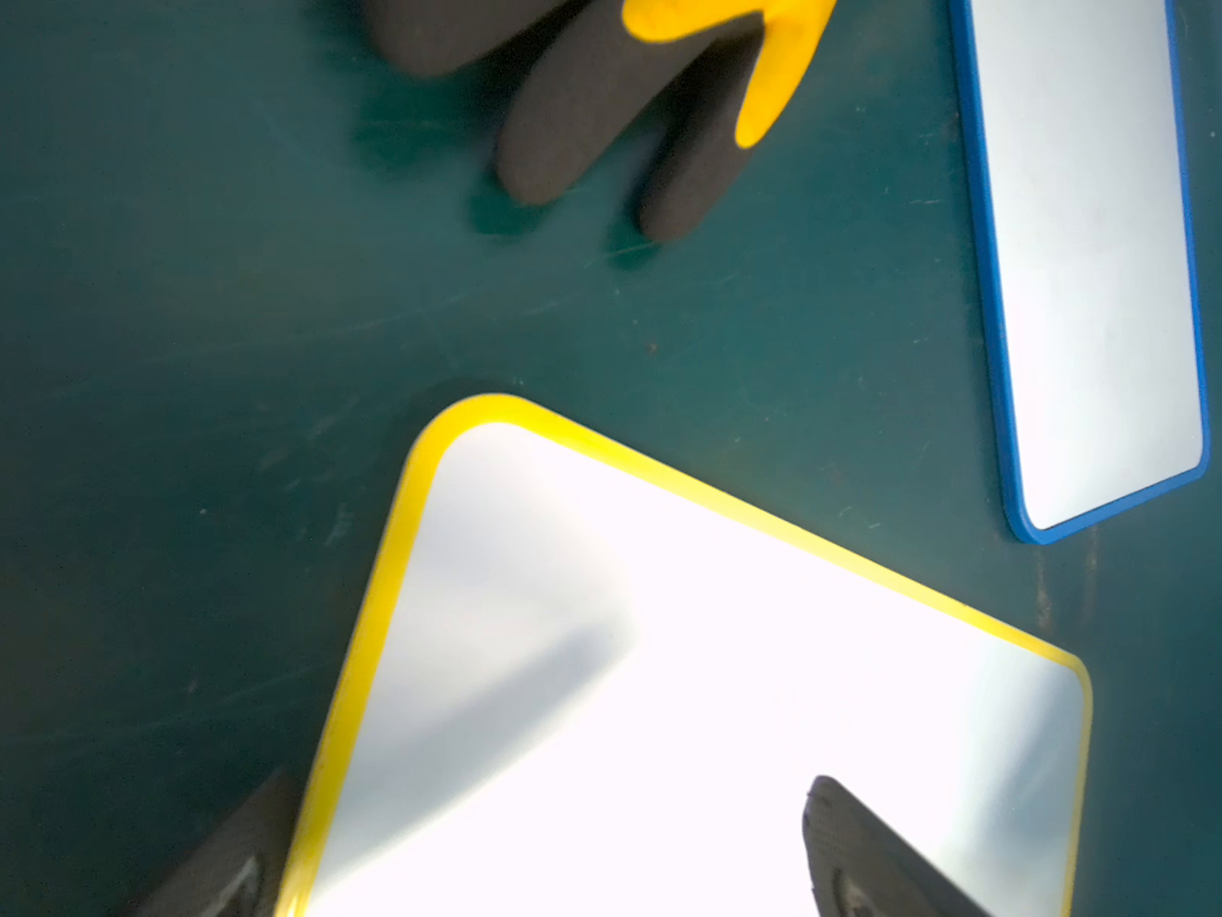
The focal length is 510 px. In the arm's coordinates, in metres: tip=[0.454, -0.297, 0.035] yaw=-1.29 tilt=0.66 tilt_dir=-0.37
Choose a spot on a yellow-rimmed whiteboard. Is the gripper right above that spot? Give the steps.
Yellow-rimmed whiteboard: pixel (625, 654)
Where the gripper would land: (508, 726)
Error right in the image: about 0.030 m
Error up in the image: about 0.011 m
Image right, in the arm's axes = (cos(yaw), sin(yaw)) = (cos(-1.29), sin(-1.29)) = (0.277, -0.961)
Image up, in the arm's axes = (-sin(yaw), cos(yaw)) = (0.961, 0.277)
Move = error right * image right + error up * image up = 0.030 * (0.277, -0.961) + 0.011 * (0.961, 0.277) = (0.019, -0.026) m
New position = tip + move = (0.454, -0.297) + (0.019, -0.026) = (0.473, -0.323) m
Length of the move = sqrt(0.019^2 + (-0.026)^2) = 0.032 m
Lined up (within 0.02 m)? 0.032 >= 0.02, so no
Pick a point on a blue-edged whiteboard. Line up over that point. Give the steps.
Blue-edged whiteboard: pixel (1068, 68)
Where the gripper would land: (508, 726)
Error right in the image: about 0.248 m
Error up in the image: about 0.219 m
Image right, in the arm's axes = (cos(yaw), sin(yaw)) = (cos(-1.29), sin(-1.29)) = (0.277, -0.961)
Image up, in the arm's axes = (-sin(yaw), cos(yaw)) = (0.961, 0.277)
Move = error right * image right + error up * image up = 0.248 * (0.277, -0.961) + 0.219 * (0.961, 0.277) = (0.279, -0.178) m
New position = tip + move = (0.454, -0.297) + (0.279, -0.178) = (0.733, -0.475) m
Length of the move = sqrt(0.279^2 + (-0.178)^2) = 0.331 m
Already lined up (within 0.02 m)? 0.331 >= 0.02, so no
